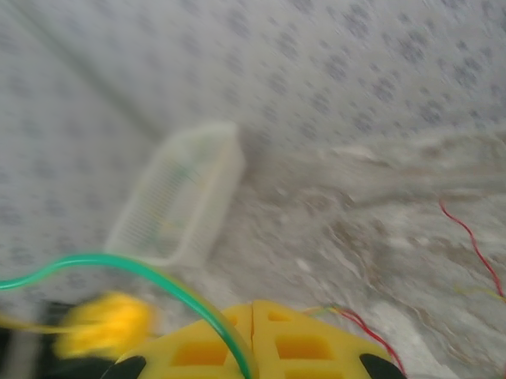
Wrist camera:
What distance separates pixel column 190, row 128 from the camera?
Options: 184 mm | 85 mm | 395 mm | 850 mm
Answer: 850 mm
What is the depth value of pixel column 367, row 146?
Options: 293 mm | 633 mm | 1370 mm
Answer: 633 mm
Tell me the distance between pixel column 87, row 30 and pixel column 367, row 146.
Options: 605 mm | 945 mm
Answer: 605 mm
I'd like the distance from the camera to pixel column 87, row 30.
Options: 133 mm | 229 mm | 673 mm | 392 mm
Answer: 673 mm
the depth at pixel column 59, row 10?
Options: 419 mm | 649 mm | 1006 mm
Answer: 649 mm
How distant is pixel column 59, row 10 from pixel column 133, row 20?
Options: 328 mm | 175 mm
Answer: 175 mm
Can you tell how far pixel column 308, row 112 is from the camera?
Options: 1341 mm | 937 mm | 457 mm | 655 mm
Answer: 655 mm
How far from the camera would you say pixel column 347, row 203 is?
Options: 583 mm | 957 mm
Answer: 583 mm
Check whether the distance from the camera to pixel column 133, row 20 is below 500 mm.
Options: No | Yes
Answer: No
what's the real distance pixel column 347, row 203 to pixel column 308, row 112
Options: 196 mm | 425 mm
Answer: 196 mm
